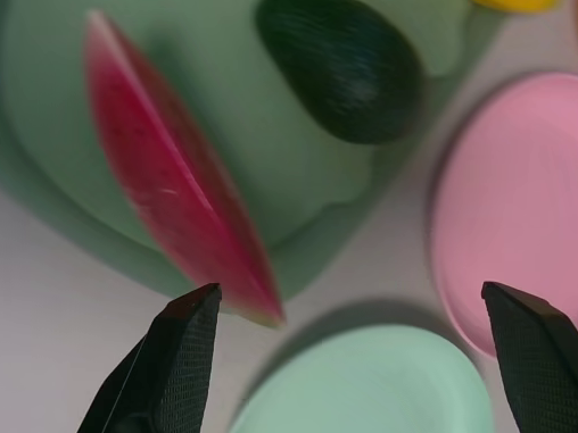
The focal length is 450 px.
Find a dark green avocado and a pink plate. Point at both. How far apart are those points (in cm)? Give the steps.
Dark green avocado: pixel (353, 72), depth ~ 20.5 cm
Pink plate: pixel (541, 211), depth ~ 30.7 cm
Gap in the image plane ~ 14.7 cm
Depth gap = 30.7 - 20.5 = 10.2 cm
Straight-line distance = sqrt(gap in the image plane**2 + depth gap**2) = sqrt(14.7**2 + 10.2**2) = 17.9 cm
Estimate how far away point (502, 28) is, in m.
0.278
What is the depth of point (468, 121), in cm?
28.2
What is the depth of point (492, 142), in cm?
28.4
